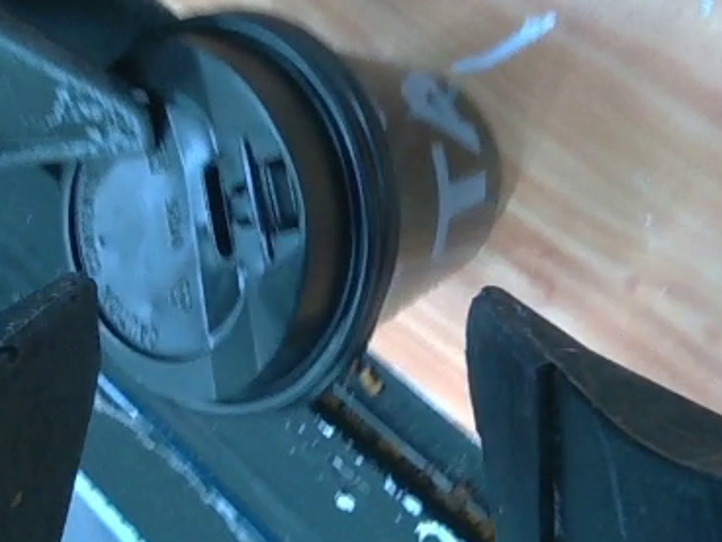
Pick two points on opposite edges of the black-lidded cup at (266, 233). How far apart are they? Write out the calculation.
True span ≈ 8.1 cm
Endpoints: (189, 404), (347, 59)
Span in pixels = √((347 − 189)² + (404 − 59)²) = 379 px
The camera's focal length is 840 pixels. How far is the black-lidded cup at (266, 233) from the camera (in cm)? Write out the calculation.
Distance from the camera = focal length × true span / span in pixels = 840 × 8.1 / 379 = 18.0 cm
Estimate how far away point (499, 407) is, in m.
0.115
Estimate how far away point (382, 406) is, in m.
0.294
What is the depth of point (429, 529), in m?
0.284
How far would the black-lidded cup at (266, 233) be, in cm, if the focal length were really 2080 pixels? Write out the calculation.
Distance from the camera = focal length × true span / span in pixels = 2080 × 8.1 / 379 = 44.5 cm
